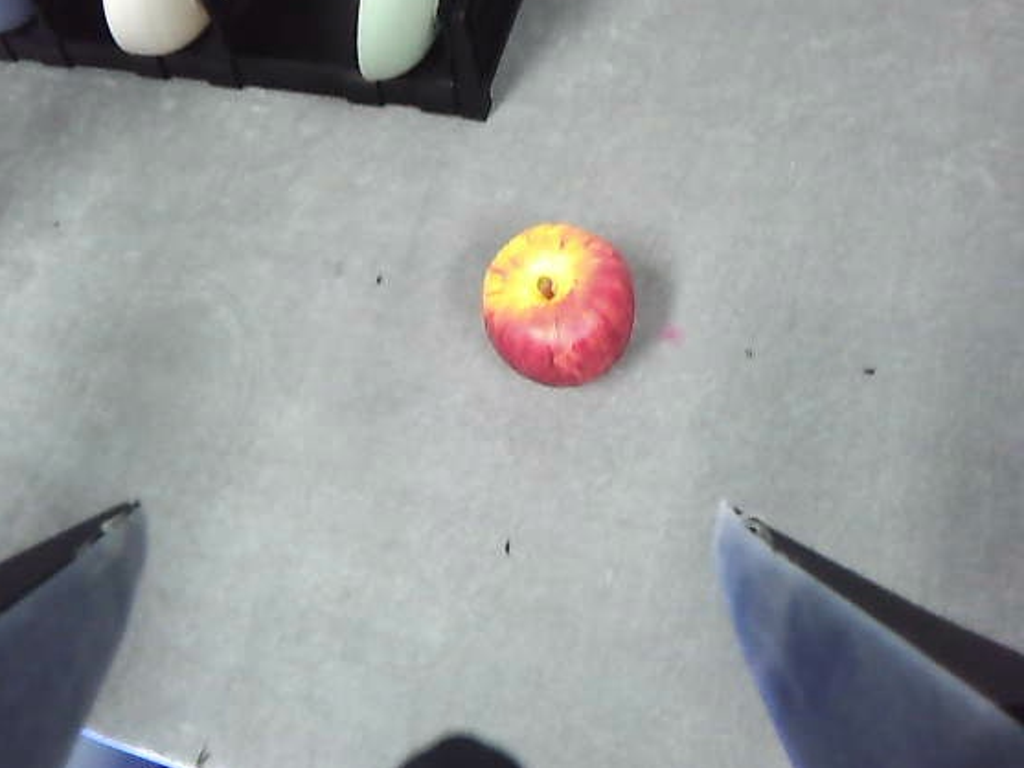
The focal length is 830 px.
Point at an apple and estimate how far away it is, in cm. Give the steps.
Pixel: (559, 302)
Opposite edges: (558, 223), (558, 384)
Apparent size = 384 - 223 = 161 px
Actual size ≈ 7.3 cm
Distance from the camera = focal length * actual size / apparent size = 830 * 7.3 / 161 = 37.6 cm
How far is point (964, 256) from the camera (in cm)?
39.9
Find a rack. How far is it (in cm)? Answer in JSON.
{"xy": [282, 32], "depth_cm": 53.9}
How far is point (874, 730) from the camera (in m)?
0.087
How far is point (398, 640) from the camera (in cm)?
37.3
